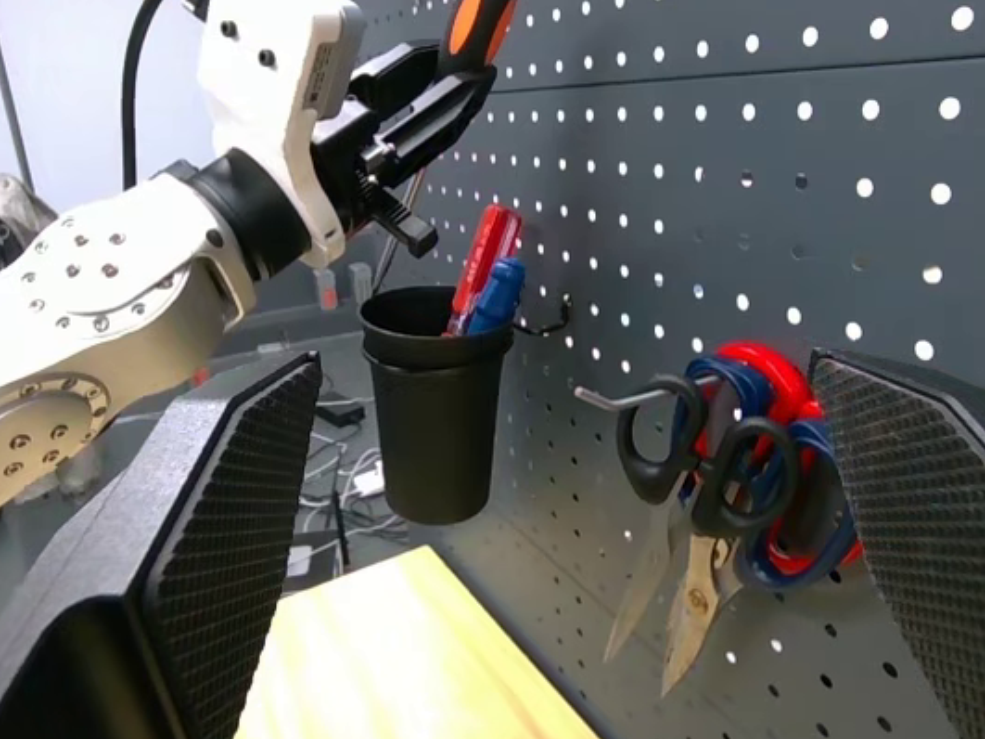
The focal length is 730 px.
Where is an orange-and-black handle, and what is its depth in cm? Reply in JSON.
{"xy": [485, 8], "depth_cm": 32.2}
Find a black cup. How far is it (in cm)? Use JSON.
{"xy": [434, 381], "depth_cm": 36.0}
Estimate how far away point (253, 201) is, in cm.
26.5
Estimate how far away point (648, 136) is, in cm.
30.8
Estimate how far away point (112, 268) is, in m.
0.241
